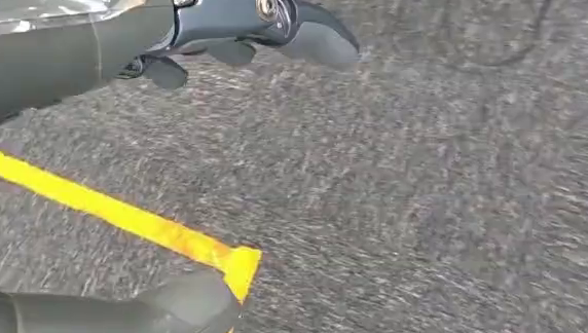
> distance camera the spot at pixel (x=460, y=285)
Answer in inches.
roughly 11.3 in
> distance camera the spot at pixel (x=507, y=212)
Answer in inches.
roughly 11.4 in
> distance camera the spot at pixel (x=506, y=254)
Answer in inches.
roughly 11.2 in
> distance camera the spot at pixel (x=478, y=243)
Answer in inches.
roughly 11.4 in
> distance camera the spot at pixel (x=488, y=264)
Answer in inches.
roughly 11.2 in
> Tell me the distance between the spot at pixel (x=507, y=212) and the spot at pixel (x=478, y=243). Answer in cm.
roughly 2.6 cm
